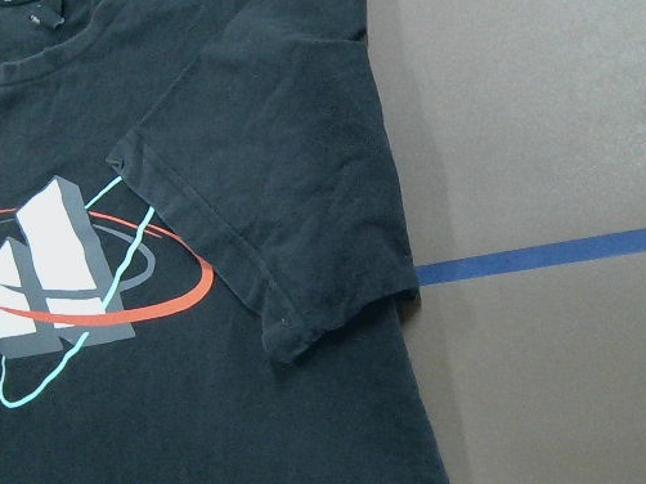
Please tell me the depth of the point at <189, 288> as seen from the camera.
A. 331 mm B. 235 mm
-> A
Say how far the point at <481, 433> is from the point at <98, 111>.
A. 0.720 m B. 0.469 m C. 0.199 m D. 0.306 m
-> D
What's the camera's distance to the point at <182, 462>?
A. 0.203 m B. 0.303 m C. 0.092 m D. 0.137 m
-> B
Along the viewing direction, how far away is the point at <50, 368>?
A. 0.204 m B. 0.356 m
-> B
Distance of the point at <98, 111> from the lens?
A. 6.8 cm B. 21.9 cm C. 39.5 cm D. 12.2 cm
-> C
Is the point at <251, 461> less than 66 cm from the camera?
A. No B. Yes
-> B
